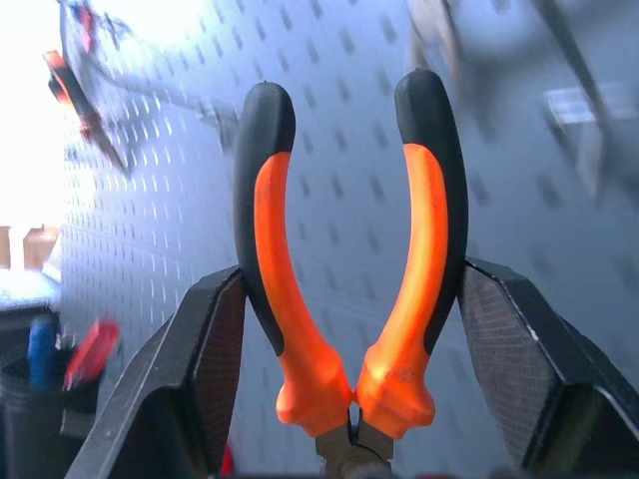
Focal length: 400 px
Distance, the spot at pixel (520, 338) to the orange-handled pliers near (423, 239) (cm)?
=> 2.9 cm.
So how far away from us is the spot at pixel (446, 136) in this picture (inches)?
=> 3.5 in.
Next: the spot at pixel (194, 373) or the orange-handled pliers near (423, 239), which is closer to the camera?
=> The spot at pixel (194, 373).
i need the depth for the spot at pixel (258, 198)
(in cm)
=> 8.8 cm.
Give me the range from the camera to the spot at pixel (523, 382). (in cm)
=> 6.9 cm.
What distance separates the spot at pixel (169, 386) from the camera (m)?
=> 0.061 m.
